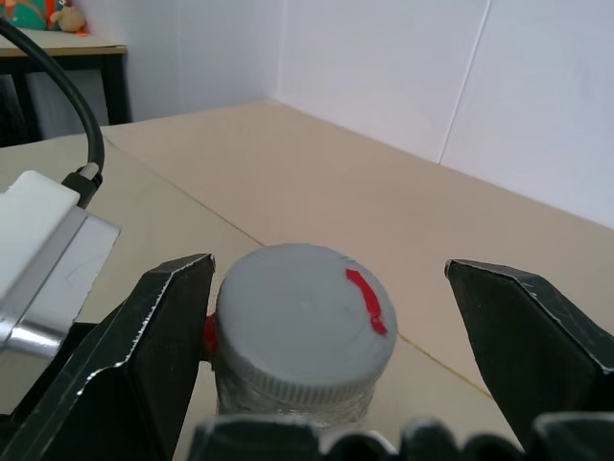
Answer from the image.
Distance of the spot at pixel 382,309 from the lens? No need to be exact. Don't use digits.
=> Nine centimetres.
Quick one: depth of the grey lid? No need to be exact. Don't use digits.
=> Eight centimetres.
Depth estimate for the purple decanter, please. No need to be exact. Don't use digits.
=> Purple decanter not found.
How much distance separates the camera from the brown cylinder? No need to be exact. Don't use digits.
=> Not in view.
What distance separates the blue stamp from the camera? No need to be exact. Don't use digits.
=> No blue stamp visible.
